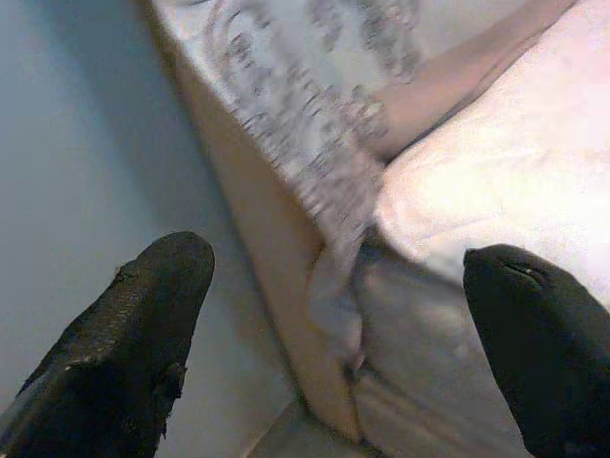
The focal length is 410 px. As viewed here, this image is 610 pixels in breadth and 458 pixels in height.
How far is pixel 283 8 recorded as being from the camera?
1.250 ft

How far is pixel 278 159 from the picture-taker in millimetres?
342

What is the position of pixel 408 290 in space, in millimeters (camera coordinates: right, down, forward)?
(117, 71, 457)

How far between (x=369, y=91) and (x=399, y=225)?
173 millimetres

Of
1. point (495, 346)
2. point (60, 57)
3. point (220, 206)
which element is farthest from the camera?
point (220, 206)

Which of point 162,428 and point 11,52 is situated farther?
point 11,52

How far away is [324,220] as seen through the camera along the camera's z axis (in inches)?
14.66

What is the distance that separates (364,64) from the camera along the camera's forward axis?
47.7 centimetres

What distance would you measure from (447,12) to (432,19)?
3.9 cm

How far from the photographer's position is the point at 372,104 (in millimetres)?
492

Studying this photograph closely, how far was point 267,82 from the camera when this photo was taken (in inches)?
13.36

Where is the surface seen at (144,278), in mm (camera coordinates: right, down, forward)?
(-29, 9, 73)

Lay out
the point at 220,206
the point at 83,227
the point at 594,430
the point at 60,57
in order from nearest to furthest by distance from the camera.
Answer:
the point at 594,430, the point at 60,57, the point at 83,227, the point at 220,206

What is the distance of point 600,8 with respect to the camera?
80.2cm

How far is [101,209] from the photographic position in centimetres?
44.2

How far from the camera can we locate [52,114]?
38.4 cm

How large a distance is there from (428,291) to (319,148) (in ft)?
0.652

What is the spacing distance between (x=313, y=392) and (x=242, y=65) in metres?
0.662

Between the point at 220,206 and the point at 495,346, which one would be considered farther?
the point at 220,206

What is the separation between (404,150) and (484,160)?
0.345 ft

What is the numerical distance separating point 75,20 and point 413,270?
415 millimetres

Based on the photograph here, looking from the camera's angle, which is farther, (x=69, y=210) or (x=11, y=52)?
(x=69, y=210)

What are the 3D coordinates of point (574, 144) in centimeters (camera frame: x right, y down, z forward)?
(31.1, -9.8, 46.0)
